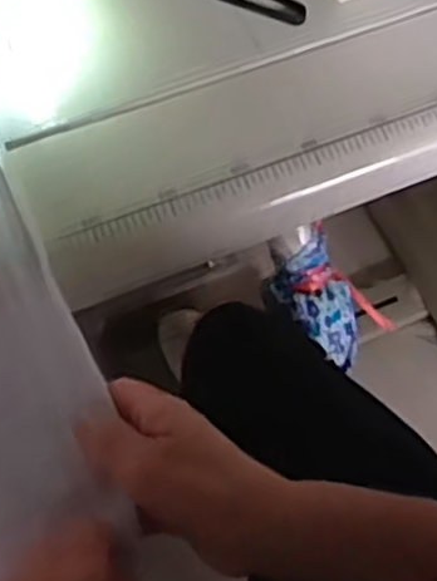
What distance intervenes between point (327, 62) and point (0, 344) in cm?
33.1

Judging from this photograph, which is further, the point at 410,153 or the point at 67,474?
the point at 410,153

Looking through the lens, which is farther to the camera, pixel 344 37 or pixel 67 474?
pixel 344 37

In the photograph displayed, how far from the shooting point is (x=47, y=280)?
516mm

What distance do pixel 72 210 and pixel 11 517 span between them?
181 mm

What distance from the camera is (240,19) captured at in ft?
1.996

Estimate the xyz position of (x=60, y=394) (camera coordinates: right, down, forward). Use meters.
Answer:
(-0.088, 0.057, 0.491)

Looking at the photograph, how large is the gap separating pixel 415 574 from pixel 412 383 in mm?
963

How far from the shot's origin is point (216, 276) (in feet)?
4.167

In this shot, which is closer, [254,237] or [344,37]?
[254,237]

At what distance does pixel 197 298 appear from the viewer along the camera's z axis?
1272mm

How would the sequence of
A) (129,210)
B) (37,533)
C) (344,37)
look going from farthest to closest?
(344,37) > (129,210) > (37,533)

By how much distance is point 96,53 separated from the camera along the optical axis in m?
0.599

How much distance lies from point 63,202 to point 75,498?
179 millimetres

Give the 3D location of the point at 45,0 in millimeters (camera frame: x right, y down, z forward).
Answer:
(-129, -215, 615)

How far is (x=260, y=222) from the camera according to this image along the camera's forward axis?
0.564m

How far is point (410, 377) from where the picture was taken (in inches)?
53.54

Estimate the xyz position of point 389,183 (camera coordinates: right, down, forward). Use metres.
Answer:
(0.119, -0.074, 0.579)

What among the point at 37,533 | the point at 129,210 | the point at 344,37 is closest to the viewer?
the point at 37,533

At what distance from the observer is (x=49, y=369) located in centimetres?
49.7

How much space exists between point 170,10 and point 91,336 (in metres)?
0.675

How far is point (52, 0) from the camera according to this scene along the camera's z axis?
24.21 inches

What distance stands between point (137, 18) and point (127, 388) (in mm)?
283
